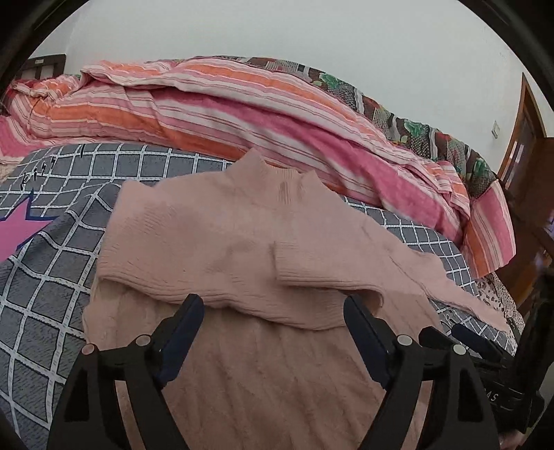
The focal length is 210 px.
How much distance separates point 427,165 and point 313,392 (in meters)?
0.585

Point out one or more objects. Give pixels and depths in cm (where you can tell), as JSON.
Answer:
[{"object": "pink knit sweater", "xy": [221, 242], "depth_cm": 19.5}, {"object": "plain white wall", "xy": [277, 31]}, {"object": "grey checked sheet", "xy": [52, 277]}]

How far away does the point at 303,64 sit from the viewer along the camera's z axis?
419 mm

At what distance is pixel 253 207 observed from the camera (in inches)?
10.77

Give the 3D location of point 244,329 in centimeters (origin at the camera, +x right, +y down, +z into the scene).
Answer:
(-2.0, 5.9, 13.4)

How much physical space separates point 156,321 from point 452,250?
0.572 metres

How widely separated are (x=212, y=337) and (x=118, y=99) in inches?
17.19

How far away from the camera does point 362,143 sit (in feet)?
1.129

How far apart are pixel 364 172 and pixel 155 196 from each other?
0.347 metres

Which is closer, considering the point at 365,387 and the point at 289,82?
the point at 365,387

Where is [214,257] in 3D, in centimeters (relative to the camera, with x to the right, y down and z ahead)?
(-5.0, 1.4, 17.7)

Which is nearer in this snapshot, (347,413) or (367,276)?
(347,413)

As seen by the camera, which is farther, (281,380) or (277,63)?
(277,63)

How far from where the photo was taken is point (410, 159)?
385mm

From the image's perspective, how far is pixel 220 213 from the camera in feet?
0.772

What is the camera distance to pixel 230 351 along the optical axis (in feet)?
0.380

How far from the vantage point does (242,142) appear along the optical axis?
32.7cm

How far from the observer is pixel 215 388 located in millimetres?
92
